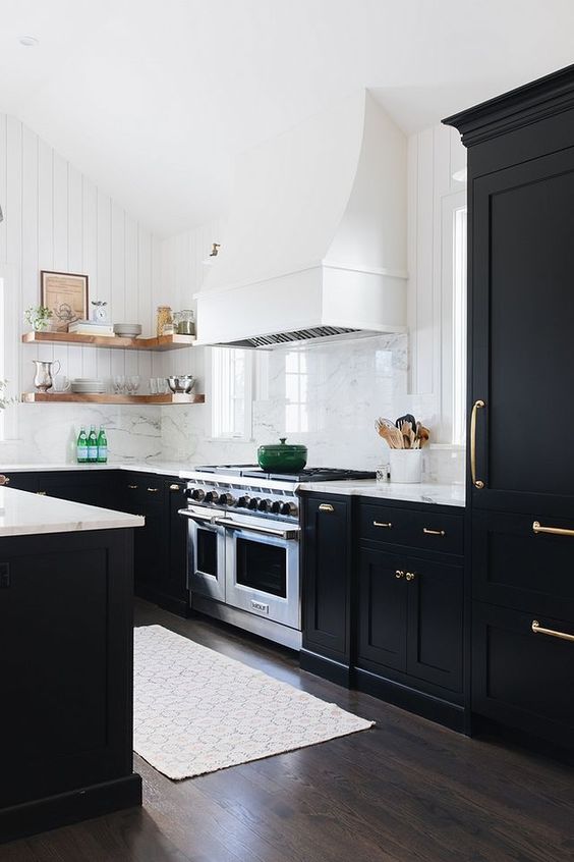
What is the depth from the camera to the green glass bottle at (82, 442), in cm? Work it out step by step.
Opposite edges: (81, 426), (81, 463)
True span across the line of sight: about 29.1 cm
Span in the image = 463 - 426 = 37 px
Focal length: about 840 px
Depth = focal length * true span / span in the image = 840 * 29.1 / 37 = 660.6 cm
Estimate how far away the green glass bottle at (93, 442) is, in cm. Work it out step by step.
Opposite edges: (92, 425), (92, 463)
True span across the line of sight: about 29.4 cm
Span in the image = 463 - 425 = 38 px
Depth = focal length * true span / span in the image = 840 * 29.4 / 38 = 649.9 cm
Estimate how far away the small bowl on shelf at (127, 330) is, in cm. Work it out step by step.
Opposite edges: (113, 330), (141, 330)
True span across the line of sight: about 22.9 cm
Span in the image = 141 - 113 = 28 px
Depth = focal length * true span / span in the image = 840 * 22.9 / 28 = 687.0 cm
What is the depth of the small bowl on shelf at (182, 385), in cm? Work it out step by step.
Opposite edges: (167, 382), (195, 382)
True span across the line of sight: about 22.3 cm
Span in the image = 195 - 167 = 28 px
Depth = focal length * true span / span in the image = 840 * 22.3 / 28 = 669.0 cm
